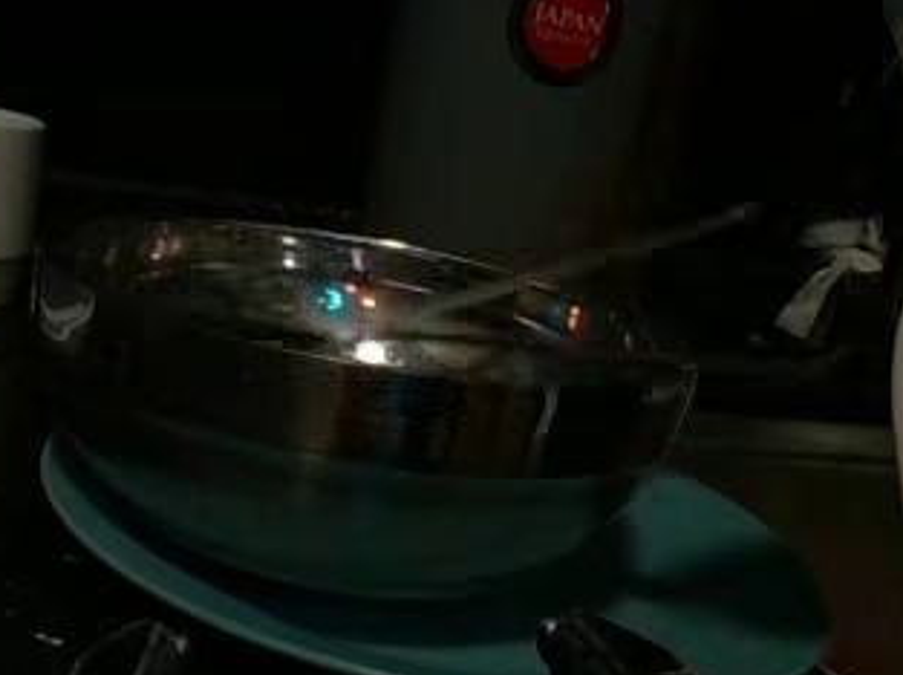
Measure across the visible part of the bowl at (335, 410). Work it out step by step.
True size ≈ 14.5 cm
Edge pixels: (47, 353), (641, 472)
Size in the image = sqrt((641 - 47)^2 + (472 - 353)^2) = 606 px
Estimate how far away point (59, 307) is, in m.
0.28
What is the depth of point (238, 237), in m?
0.37
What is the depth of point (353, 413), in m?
0.25
